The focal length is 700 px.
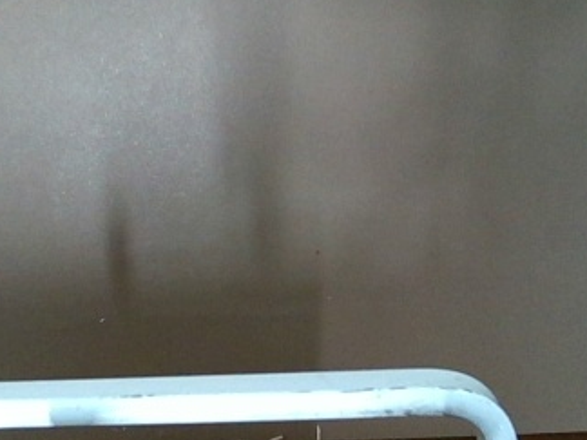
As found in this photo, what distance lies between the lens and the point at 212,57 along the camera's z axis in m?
0.279

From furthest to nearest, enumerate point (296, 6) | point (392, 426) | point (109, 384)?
point (392, 426) → point (296, 6) → point (109, 384)

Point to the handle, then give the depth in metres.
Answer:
(174, 408), 0.165 metres

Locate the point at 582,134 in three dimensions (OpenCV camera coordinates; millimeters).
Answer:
(116, -34, 286)

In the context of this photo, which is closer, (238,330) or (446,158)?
(446,158)

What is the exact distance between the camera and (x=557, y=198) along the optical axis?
0.961 feet

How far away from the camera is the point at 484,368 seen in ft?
1.025

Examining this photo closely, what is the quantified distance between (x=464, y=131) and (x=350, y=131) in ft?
0.150

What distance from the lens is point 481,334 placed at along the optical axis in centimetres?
30.9

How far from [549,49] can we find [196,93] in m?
0.140

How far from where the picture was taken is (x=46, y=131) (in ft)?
0.942

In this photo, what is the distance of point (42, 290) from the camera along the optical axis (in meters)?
0.305

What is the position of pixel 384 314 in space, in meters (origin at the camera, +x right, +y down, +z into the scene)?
(0.040, 0.041, 0.307)

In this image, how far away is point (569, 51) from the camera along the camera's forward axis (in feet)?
0.912

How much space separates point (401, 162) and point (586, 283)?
96 millimetres

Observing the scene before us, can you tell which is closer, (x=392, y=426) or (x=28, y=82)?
(x=28, y=82)

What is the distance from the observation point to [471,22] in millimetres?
275

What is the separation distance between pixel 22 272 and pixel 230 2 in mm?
146
